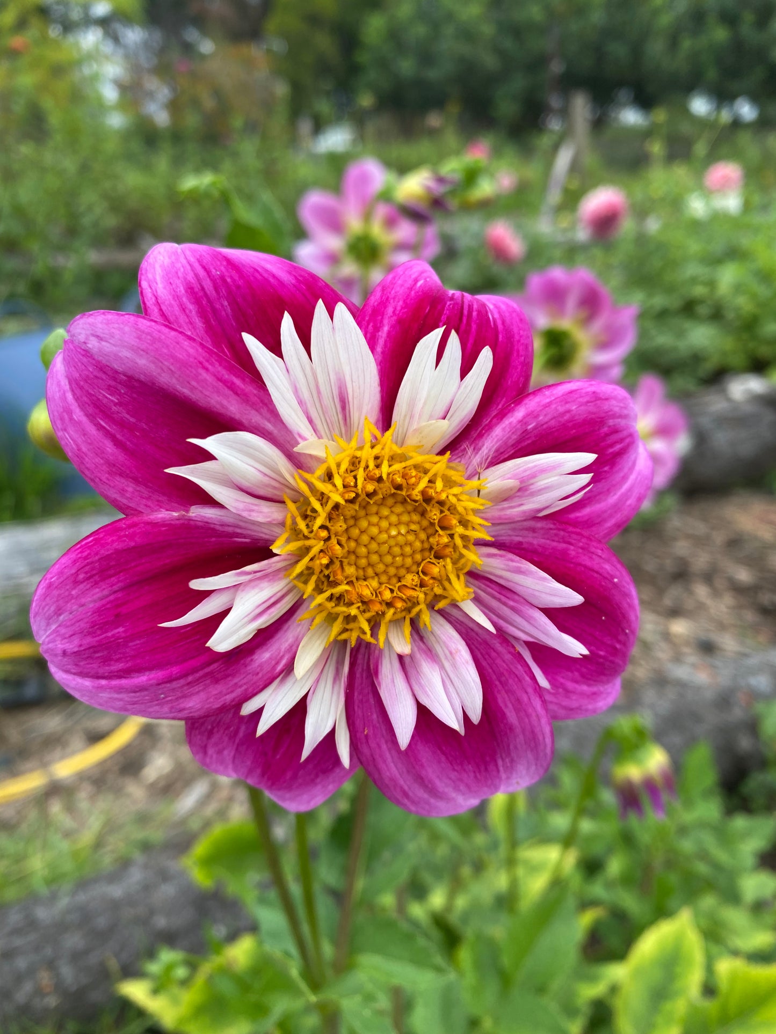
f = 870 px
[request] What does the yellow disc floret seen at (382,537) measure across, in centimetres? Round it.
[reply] 3 centimetres
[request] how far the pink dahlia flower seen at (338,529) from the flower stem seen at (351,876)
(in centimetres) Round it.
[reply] 8 centimetres
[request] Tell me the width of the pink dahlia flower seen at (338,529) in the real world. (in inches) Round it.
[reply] 4 inches
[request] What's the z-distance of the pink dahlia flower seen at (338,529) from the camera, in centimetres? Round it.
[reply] 13 centimetres
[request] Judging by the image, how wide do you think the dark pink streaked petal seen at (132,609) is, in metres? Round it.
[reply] 0.03 metres
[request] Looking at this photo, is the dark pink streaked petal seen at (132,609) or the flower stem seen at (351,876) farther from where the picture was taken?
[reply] the flower stem
